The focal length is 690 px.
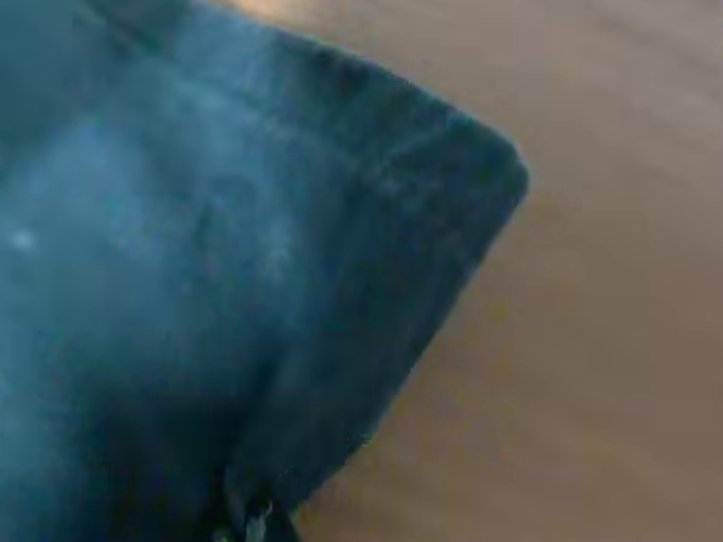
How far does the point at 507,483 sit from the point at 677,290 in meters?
0.04

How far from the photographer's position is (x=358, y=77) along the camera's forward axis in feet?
0.36

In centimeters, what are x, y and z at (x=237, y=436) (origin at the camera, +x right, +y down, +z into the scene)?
(-1.9, 2.5, 10.0)

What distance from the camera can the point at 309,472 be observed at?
100 mm

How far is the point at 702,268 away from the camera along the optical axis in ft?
0.39

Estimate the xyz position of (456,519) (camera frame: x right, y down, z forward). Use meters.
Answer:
(0.014, 0.037, 0.104)

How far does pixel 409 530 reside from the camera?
0.336 feet

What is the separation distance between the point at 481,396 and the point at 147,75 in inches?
2.79

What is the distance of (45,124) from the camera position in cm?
9.9

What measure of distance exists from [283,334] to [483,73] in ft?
0.17

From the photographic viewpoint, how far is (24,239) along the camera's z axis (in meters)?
0.10

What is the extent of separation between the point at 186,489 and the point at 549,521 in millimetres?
54

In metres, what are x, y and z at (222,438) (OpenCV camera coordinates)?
(-0.021, 0.025, 0.100)

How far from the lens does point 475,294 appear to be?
0.11 m

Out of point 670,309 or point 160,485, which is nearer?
point 160,485

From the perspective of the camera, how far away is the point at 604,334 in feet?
0.38

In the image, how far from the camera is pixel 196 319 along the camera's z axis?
102mm

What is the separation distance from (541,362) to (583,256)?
18mm

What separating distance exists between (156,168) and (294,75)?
2.6 centimetres
